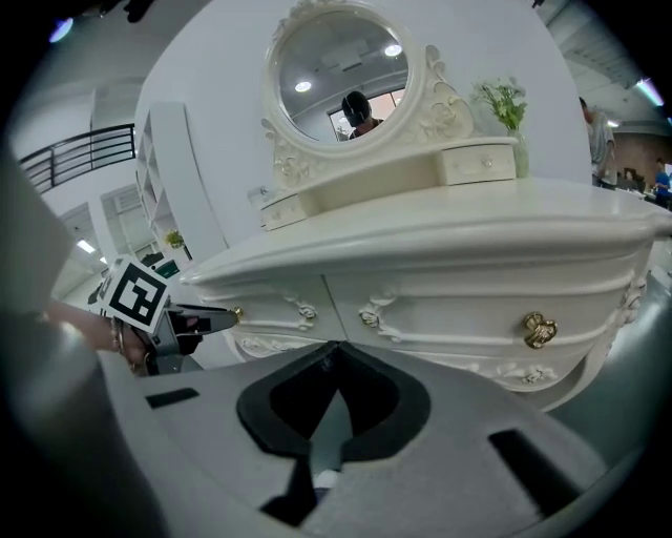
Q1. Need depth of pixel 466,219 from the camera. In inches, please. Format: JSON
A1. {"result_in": 3.2}

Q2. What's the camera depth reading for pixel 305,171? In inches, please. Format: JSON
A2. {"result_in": 19.3}

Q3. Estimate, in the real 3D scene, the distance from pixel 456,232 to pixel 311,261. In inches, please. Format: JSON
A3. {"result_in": 4.4}

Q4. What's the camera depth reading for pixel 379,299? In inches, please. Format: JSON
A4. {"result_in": 5.7}

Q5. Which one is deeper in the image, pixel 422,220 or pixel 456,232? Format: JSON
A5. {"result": "pixel 422,220"}

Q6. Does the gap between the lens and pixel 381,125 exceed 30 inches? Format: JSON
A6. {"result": false}

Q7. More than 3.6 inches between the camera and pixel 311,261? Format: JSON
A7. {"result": true}

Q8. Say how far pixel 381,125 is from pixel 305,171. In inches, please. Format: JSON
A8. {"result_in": 11.1}

